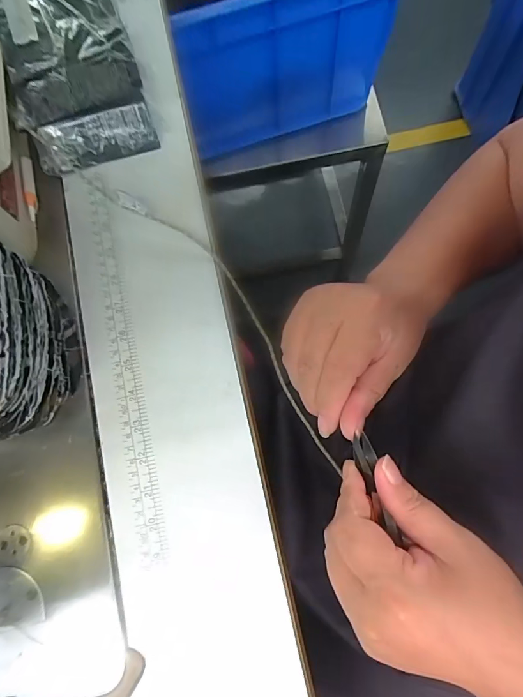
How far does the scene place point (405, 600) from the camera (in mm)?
154

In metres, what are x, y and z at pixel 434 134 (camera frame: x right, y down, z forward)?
(0.506, -0.604, 1.175)

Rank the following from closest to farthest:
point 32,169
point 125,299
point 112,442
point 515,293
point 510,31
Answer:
point 515,293
point 112,442
point 125,299
point 32,169
point 510,31

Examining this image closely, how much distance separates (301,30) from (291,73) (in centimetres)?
6.1

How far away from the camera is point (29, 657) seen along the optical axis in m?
0.254

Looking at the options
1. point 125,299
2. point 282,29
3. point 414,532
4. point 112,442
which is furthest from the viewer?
point 282,29

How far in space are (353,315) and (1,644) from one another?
33.6 cm

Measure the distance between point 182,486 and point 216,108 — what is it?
561 millimetres

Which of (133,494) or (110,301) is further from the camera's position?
(110,301)

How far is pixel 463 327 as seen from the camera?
11.24 inches

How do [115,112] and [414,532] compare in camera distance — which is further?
[115,112]

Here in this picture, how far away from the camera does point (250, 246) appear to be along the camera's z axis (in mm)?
1237

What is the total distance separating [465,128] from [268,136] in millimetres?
860

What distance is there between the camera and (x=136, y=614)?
258 millimetres

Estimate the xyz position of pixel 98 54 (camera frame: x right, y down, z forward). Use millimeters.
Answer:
(-121, -215, 325)

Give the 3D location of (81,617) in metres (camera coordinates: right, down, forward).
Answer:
(-0.132, 0.199, 0.263)

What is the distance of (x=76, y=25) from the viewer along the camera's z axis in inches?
13.26

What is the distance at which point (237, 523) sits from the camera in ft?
0.931

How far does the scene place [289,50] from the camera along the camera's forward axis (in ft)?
1.868

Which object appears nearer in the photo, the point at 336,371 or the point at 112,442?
the point at 336,371

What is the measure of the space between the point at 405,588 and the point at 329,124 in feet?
2.307

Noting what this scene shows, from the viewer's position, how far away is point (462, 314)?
29.3cm

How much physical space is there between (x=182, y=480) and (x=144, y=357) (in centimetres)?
10.5
